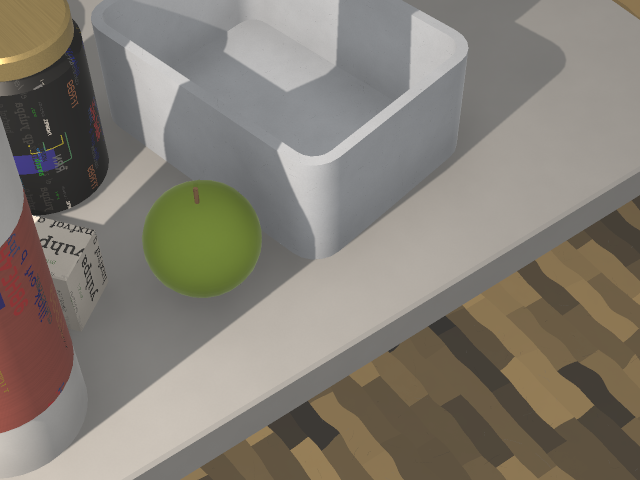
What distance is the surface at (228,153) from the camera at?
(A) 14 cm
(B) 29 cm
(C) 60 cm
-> C
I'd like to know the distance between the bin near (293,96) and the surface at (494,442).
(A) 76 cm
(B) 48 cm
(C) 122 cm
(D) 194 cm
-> A
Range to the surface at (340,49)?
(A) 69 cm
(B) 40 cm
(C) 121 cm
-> A
